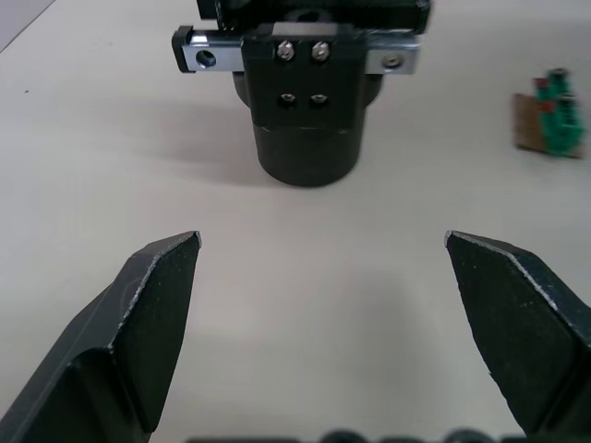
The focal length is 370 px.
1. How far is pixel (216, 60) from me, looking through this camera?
It's 12.4 cm away.
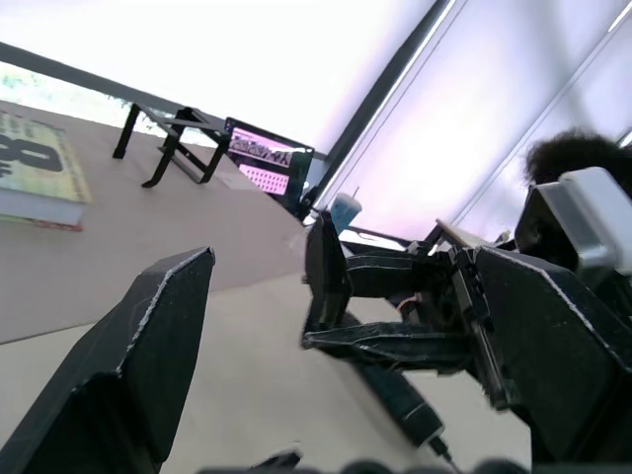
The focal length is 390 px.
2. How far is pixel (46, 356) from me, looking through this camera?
It's 25.1 cm away.
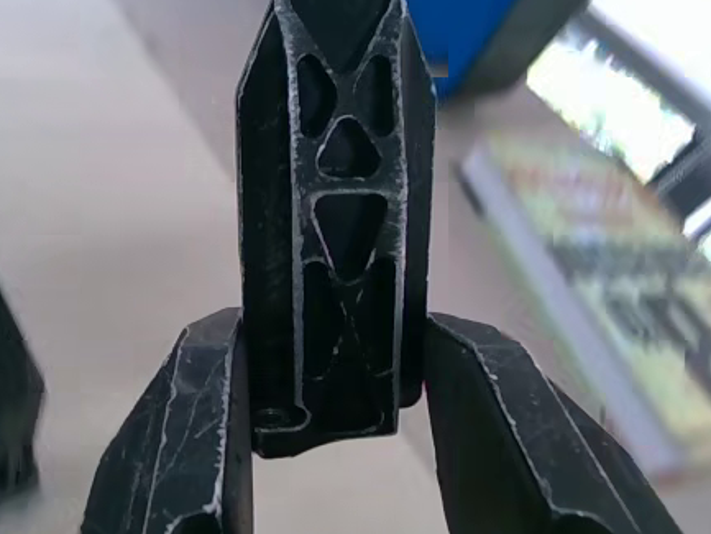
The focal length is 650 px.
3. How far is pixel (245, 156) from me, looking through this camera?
It's 8.5 cm away.
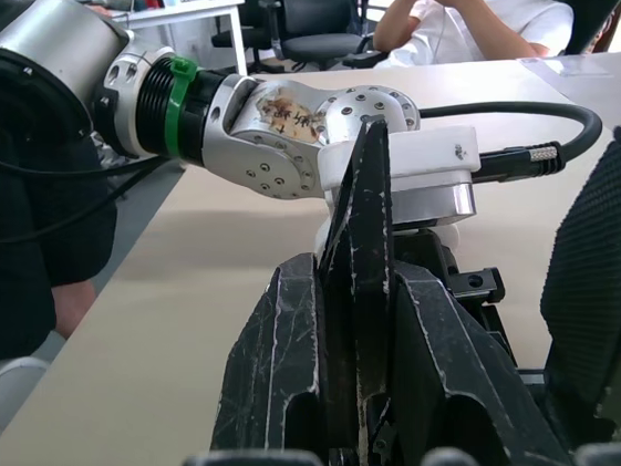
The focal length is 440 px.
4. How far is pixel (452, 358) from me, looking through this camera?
It's 6.0 cm away.
